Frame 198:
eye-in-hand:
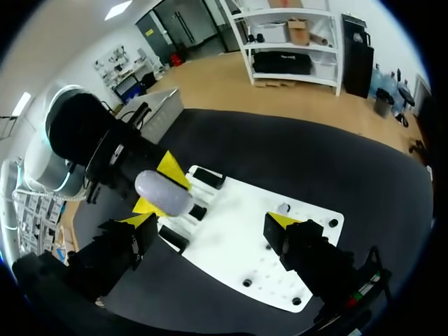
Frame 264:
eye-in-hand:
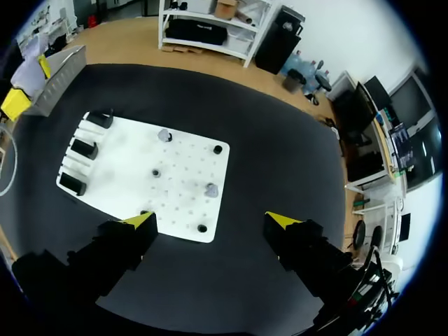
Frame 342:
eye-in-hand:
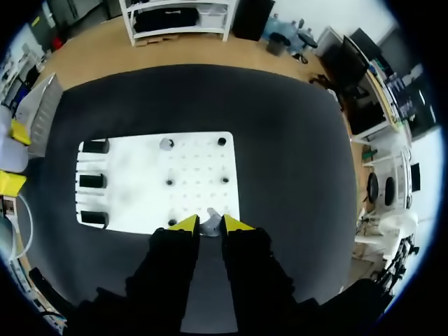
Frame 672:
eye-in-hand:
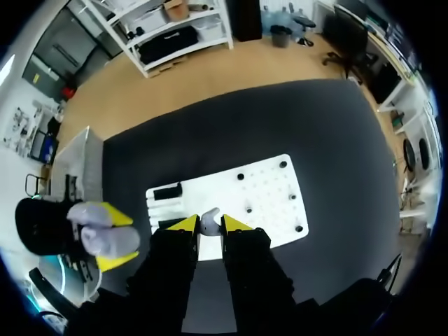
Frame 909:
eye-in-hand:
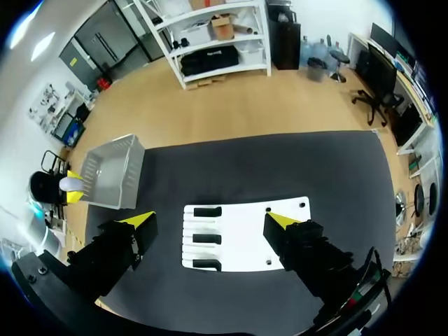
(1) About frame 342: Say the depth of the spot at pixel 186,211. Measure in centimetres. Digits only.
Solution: 20.7
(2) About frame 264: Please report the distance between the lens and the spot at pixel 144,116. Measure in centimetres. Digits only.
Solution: 23.8
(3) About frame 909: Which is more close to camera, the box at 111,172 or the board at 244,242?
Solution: board
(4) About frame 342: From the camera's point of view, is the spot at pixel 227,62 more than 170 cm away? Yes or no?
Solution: no
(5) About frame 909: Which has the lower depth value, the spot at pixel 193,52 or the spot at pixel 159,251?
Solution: spot at pixel 159,251
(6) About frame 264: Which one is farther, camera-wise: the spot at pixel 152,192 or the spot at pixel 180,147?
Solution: spot at pixel 180,147
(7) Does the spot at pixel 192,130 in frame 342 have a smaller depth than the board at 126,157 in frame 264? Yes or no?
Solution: no
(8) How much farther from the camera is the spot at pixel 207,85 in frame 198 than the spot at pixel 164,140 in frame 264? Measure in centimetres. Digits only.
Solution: 199.3
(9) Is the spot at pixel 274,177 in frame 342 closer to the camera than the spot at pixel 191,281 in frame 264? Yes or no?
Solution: no
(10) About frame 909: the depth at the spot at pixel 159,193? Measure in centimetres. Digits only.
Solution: 39.6
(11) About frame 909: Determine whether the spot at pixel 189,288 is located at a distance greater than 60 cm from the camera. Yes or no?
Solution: no
